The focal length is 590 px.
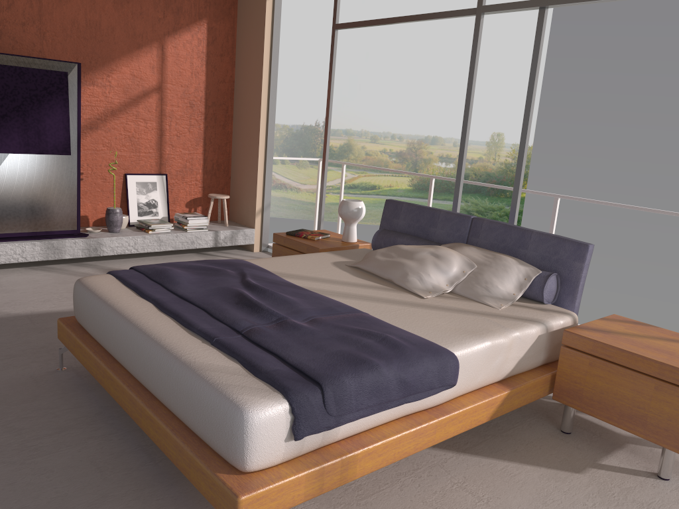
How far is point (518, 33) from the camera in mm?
22332

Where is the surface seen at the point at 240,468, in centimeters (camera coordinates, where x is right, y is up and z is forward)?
(-33, -72, 198)

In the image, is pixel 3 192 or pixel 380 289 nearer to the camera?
pixel 380 289

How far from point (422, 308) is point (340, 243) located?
5.51 feet

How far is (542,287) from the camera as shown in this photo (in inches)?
133

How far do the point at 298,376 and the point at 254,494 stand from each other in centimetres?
44

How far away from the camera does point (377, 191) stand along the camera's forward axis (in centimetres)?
2355

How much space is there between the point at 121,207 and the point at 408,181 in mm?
18166

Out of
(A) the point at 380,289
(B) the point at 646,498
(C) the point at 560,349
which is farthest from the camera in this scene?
(A) the point at 380,289

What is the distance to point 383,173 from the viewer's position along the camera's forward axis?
76.8ft

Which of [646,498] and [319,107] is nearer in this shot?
[646,498]

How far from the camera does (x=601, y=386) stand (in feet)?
9.45

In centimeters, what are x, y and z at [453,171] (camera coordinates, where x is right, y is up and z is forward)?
(456, 332, 2343)

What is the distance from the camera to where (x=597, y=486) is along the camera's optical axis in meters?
2.64

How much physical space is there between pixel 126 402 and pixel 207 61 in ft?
15.9

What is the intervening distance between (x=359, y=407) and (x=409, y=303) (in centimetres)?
112

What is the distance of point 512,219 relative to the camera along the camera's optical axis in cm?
428

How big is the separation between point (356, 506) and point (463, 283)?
5.09 ft

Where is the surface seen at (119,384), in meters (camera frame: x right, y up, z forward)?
(-0.98, -0.58, 2.61)

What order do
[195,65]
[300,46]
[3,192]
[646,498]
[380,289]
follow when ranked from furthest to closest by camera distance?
[300,46], [195,65], [3,192], [380,289], [646,498]

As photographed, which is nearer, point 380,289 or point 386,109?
point 380,289

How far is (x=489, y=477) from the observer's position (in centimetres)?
265

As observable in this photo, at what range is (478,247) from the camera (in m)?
3.79
